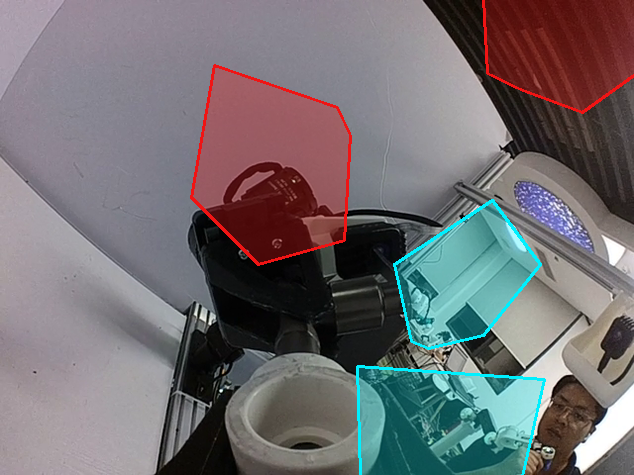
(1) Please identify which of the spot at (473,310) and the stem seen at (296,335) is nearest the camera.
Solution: The stem seen at (296,335).
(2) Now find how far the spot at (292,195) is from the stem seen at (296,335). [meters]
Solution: About 0.17 m apart.
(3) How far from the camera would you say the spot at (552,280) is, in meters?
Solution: It's roughly 4.25 m from the lens.
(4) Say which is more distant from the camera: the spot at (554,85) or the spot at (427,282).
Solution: The spot at (427,282), it's more distant.
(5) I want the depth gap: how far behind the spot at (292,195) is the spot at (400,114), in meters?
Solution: It's 0.43 m deeper.
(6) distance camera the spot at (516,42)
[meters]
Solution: It's about 1.66 m away.
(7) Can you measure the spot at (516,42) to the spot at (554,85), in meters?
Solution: About 0.38 m.
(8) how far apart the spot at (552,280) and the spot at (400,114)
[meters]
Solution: About 5.11 m.
